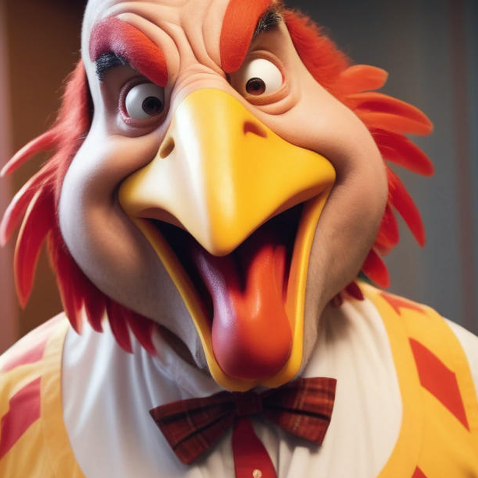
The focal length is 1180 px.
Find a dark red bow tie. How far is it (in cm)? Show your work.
Pixel: (229, 406)
Endpoints: (159, 427), (332, 400)
Span in pixels = √((332 − 159)² + (427 − 400)²) = 175 px
True span ≈ 12.5 cm
Distance = focal length × true span / span in pixels = 1180 × 12.5 / 175 = 84.3 cm
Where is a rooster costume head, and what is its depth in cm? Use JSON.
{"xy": [200, 115], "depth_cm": 76.8}
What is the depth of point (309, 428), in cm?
83.8
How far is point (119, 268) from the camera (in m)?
0.812
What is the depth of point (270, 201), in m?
0.761
